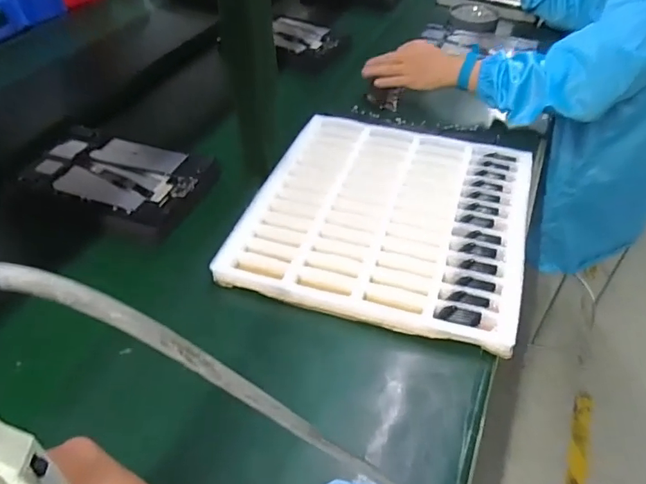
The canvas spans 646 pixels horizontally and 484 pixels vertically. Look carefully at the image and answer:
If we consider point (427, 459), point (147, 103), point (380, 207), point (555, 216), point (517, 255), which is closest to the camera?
point (427, 459)

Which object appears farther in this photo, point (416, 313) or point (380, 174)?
point (380, 174)

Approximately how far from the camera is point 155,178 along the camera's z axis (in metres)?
0.69

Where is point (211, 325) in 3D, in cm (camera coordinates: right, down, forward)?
(-11.7, 8.9, 52.3)

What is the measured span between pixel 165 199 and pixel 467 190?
40.1 centimetres

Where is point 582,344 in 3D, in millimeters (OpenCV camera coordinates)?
(729, 288, 1299)

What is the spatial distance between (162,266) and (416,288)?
0.30m

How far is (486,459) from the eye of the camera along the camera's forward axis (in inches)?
45.21

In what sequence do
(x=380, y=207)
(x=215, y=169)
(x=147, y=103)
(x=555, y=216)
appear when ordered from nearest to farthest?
(x=380, y=207)
(x=215, y=169)
(x=147, y=103)
(x=555, y=216)

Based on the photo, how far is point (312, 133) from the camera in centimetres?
74.0

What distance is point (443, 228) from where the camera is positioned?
59.1 centimetres

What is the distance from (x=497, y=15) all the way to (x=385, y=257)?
831mm

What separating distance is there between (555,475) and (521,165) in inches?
33.44

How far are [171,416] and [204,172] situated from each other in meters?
0.36

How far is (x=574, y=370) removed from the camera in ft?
4.17

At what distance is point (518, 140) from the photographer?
75.9 cm

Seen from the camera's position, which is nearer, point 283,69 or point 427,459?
point 427,459

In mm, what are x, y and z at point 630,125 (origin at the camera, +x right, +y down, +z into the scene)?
(549, -209, 820)

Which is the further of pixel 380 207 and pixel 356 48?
pixel 356 48

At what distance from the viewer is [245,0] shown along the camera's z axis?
52.6 centimetres

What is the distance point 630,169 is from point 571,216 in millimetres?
139

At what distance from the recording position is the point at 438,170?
26.30 inches

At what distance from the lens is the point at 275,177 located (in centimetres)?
67.3
